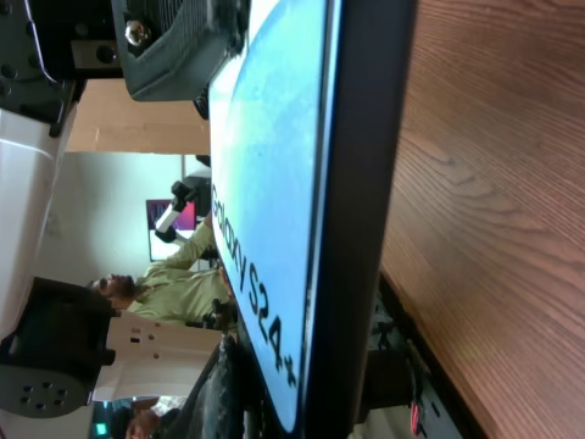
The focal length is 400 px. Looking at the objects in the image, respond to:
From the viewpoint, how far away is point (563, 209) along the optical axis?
1.018ft

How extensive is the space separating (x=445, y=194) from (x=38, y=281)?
40.5 centimetres

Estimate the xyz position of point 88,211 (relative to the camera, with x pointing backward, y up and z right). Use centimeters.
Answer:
(-363.9, 7.5, -195.2)

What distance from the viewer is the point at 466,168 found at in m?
0.410

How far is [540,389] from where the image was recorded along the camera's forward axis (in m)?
0.330

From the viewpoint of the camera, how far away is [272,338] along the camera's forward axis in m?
0.067

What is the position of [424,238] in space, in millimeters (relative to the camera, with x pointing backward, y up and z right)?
(-474, -22, 153)

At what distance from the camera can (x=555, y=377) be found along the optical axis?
318mm

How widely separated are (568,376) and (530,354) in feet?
0.106

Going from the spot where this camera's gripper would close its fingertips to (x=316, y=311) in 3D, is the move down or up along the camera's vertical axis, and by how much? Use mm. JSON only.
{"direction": "up", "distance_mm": 23}

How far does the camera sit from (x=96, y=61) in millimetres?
128

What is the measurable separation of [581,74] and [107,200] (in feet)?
12.645

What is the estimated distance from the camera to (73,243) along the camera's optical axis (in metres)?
3.712

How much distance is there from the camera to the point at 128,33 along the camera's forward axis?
102mm

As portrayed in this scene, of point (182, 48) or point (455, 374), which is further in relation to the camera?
point (455, 374)

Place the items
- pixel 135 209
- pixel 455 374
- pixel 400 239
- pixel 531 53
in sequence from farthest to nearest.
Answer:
1. pixel 135 209
2. pixel 400 239
3. pixel 455 374
4. pixel 531 53

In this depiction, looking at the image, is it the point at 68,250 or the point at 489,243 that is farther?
the point at 68,250

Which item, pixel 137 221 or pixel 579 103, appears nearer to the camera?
pixel 579 103

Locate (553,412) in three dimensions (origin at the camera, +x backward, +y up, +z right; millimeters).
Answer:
(-319, -149, 201)

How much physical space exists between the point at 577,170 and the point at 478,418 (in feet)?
0.813

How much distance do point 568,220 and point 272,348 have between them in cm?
31.8

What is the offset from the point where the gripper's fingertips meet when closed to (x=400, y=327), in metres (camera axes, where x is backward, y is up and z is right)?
(-0.405, -0.099, 0.139)

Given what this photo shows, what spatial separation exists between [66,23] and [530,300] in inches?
14.50

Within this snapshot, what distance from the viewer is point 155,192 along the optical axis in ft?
11.847

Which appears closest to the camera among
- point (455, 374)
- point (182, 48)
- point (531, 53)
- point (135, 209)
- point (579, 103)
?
point (182, 48)

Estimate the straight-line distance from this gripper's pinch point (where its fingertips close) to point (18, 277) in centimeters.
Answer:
23.5

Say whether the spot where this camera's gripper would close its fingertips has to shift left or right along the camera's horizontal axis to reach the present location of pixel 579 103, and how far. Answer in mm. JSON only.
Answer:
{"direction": "right", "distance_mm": 213}
